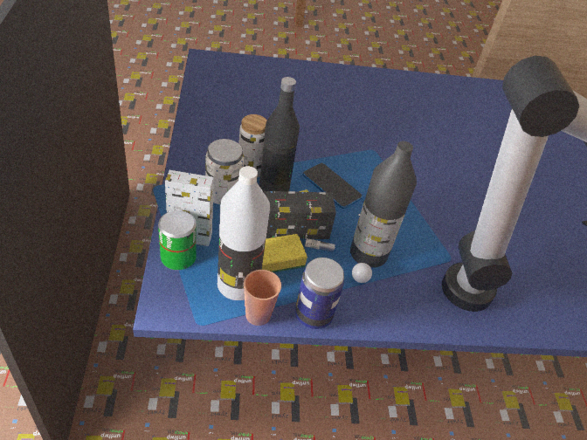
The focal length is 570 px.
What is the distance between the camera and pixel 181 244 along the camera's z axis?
1.128 metres

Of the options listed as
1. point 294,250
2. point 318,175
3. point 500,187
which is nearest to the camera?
point 500,187

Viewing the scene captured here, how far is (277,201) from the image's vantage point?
124.1cm

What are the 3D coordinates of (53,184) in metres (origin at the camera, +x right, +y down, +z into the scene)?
(-0.547, -0.081, 1.303)

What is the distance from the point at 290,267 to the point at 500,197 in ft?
1.491

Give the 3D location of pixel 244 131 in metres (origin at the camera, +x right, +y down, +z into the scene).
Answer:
(-0.114, -0.204, 1.314)

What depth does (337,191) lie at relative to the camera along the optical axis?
4.606ft

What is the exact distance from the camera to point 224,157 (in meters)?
1.244

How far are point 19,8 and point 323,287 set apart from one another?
0.751 meters

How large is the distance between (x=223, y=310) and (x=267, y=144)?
38.5 centimetres

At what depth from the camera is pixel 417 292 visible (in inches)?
48.47

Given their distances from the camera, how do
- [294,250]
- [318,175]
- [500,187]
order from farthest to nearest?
1. [318,175]
2. [294,250]
3. [500,187]

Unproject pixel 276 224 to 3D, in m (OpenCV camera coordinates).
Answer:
(-0.037, 0.011, 1.250)

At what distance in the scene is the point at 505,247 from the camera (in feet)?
3.615

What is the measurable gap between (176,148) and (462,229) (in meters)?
0.741

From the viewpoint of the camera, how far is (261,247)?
106.7 centimetres

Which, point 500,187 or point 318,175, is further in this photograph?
point 318,175

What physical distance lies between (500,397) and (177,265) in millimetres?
1221

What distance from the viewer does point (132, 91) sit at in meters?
2.711

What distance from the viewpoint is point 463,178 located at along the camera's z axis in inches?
59.61

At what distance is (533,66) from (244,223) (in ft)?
1.725
